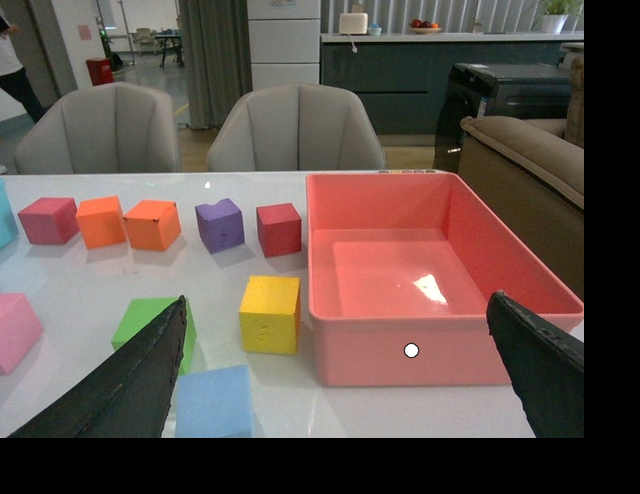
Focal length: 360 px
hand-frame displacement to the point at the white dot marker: Right 0.10 m, then down 0.20 m, then forward 0.15 m.
